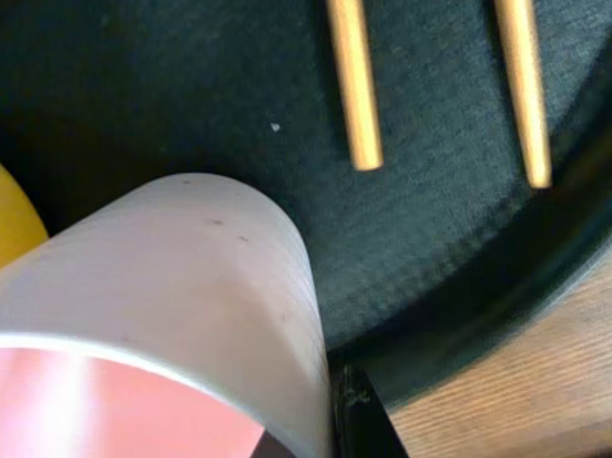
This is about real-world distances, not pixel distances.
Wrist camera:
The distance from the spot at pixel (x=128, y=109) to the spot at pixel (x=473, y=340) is 11 centimeters.
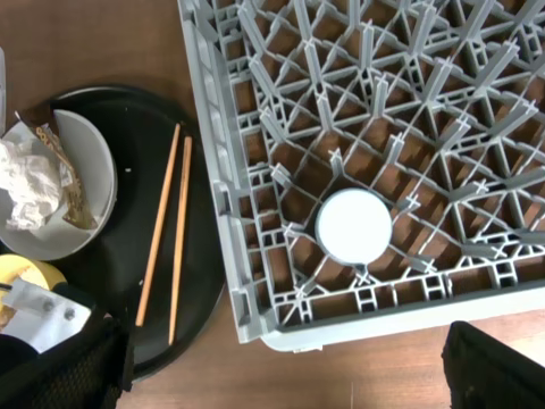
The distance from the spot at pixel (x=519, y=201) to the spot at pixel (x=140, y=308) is 42 centimeters.
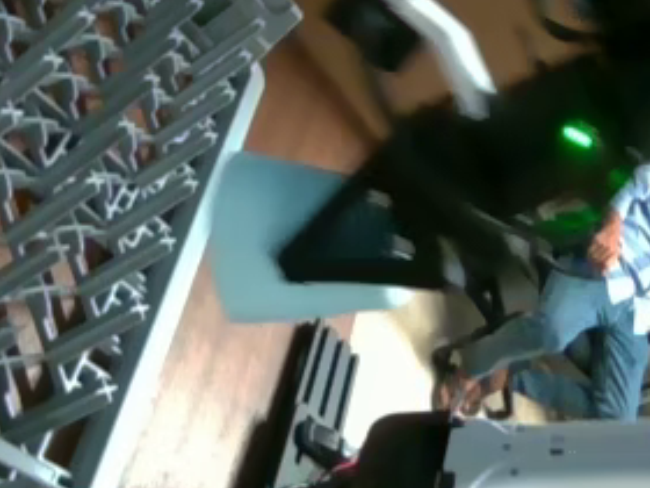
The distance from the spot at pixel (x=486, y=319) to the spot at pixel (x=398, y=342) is 47 centimeters.
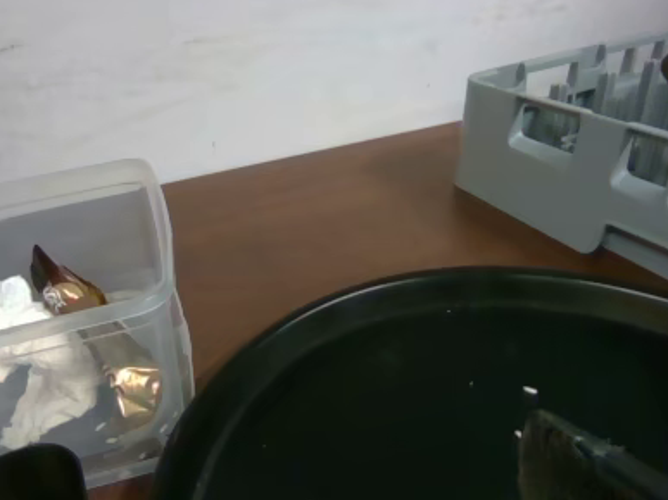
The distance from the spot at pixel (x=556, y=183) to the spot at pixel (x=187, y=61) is 36 centimeters.
